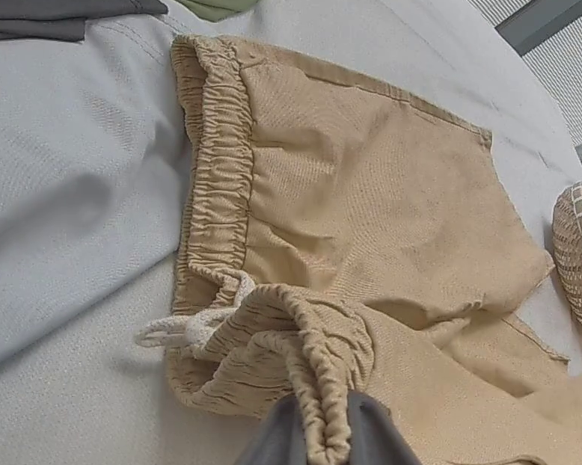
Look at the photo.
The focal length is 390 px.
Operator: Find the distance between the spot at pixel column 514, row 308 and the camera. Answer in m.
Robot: 0.362 m
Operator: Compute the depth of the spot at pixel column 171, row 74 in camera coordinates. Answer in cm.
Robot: 20.3 cm
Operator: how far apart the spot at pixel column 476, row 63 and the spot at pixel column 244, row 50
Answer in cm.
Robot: 65.9 cm
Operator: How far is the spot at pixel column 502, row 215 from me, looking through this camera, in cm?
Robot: 44.3 cm
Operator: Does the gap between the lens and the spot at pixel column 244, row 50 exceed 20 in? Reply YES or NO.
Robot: NO
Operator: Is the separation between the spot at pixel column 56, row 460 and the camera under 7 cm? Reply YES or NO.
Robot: NO
